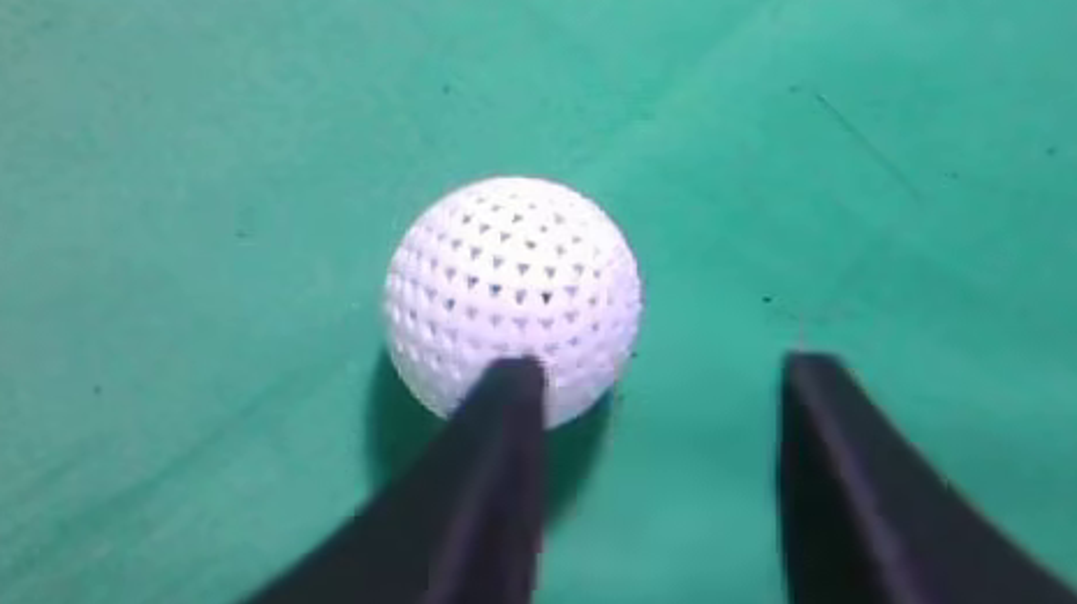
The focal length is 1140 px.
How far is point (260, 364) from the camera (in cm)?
19.8
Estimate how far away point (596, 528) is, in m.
0.199
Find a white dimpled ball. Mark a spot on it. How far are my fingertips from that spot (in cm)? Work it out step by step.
Where the fingertips would meet: at (672, 444), depth ≈ 12.0 cm
White dimpled ball: at (515, 269), depth ≈ 16.6 cm
Forward = object depth - fingertip depth = 16.6 - 12.0 = 4.6 cm
Right of the fingertips ≈ -2.2 cm
Down from the fingertips ≈ -1.3 cm
Distance = sqrt(forward^2 + right^2 + down^2) = sqrt(4.6^2 + (-2.2)^2 + (-1.3)^2) = 5.3 cm
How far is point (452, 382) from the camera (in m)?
0.167
